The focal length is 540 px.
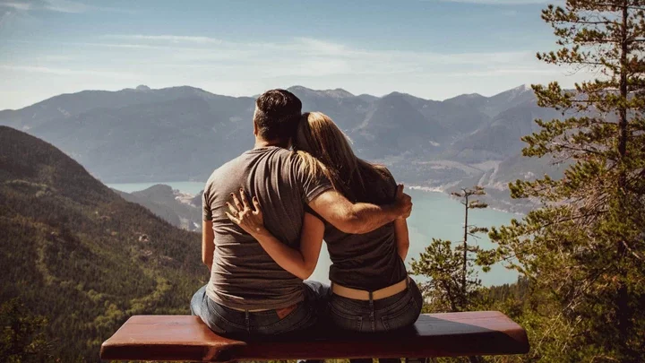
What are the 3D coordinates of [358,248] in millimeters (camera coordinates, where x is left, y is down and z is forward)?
(-220, 408, 3260)

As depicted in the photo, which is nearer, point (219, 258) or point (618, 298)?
point (219, 258)

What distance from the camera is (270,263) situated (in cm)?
323

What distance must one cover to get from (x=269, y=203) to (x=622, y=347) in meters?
11.1

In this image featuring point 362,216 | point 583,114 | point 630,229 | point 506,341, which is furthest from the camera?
point 583,114

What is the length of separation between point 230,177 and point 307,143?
49 cm

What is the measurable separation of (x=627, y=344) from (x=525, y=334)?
368 inches

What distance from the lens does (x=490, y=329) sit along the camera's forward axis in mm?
3574

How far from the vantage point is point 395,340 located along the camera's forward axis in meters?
3.37

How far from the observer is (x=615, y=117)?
41.5 ft

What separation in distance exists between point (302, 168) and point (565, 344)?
10.9 meters

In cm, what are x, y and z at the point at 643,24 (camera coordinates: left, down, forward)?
(-724, -353, 1210)

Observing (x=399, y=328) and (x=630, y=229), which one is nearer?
(x=399, y=328)

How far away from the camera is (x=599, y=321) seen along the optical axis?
12.0m

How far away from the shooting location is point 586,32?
1286 cm

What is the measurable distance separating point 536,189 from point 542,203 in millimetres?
468

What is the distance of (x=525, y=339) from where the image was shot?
354 cm

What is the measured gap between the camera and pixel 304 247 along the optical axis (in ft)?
10.5

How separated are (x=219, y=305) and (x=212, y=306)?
0.07 m

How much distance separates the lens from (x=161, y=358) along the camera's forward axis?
11.2 ft

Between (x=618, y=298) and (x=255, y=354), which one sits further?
(x=618, y=298)

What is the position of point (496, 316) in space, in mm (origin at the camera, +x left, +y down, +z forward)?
(-1252, 972, 3855)

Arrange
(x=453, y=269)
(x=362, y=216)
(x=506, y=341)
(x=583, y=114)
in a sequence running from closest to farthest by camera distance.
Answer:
(x=362, y=216)
(x=506, y=341)
(x=583, y=114)
(x=453, y=269)
